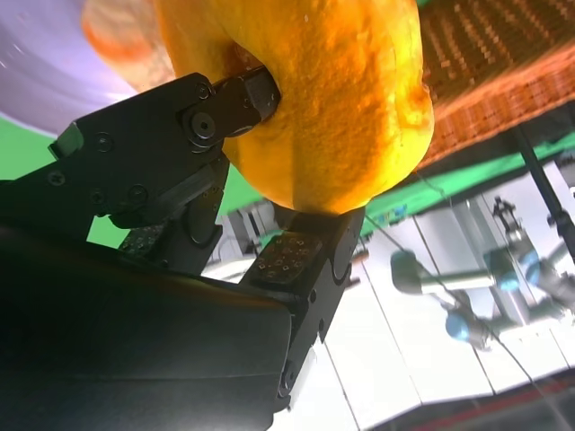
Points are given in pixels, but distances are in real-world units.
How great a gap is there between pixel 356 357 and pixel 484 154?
1474 millimetres

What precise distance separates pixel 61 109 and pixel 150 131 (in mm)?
158

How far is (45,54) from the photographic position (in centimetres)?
15.4

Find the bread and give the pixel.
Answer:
(332,99)

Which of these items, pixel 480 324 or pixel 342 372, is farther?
pixel 342 372

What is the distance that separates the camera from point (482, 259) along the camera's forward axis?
1548mm

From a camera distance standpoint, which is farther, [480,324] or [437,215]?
[437,215]

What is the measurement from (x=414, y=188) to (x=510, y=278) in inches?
31.43

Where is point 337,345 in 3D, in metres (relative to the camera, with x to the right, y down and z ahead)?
(0.254, 0.739, 1.960)

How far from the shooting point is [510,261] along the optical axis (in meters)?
1.366

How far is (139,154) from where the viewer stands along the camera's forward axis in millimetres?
70

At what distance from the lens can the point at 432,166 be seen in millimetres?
831

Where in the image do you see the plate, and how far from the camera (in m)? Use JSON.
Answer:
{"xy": [54, 81], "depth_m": 0.172}

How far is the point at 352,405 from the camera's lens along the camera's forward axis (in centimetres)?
193.2

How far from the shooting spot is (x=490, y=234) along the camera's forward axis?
1.534m

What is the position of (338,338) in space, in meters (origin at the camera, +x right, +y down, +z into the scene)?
(0.259, 0.698, 1.962)

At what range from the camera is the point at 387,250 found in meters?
1.978

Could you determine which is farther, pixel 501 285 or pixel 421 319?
pixel 421 319

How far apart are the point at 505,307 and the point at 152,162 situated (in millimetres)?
1836
